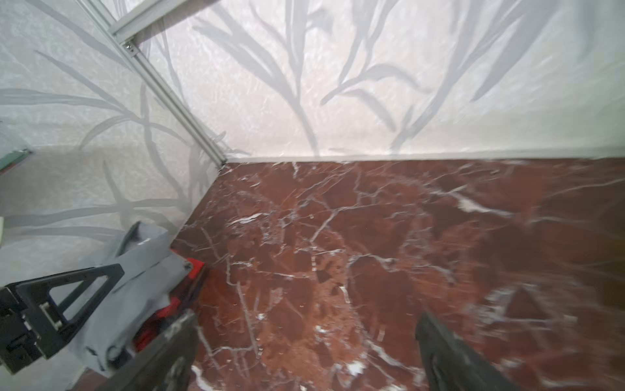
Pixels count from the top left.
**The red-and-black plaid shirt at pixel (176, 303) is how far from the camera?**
423 mm

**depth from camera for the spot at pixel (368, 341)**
308 mm

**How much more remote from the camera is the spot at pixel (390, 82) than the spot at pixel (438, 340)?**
329 mm

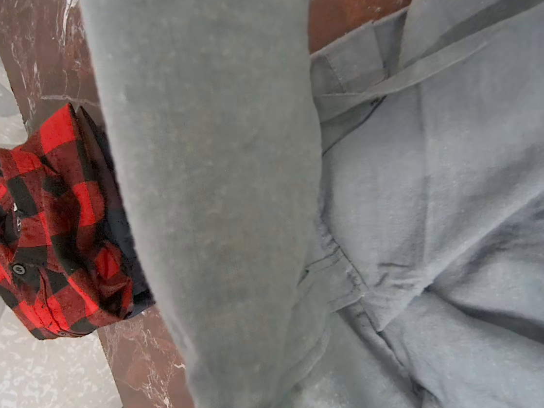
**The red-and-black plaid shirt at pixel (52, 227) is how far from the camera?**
278 mm

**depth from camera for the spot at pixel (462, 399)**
182 mm

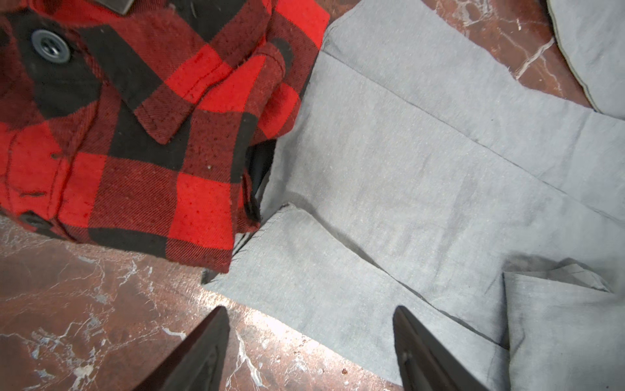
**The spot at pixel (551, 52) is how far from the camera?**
255 mm

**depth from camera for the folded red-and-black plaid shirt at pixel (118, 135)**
119 mm

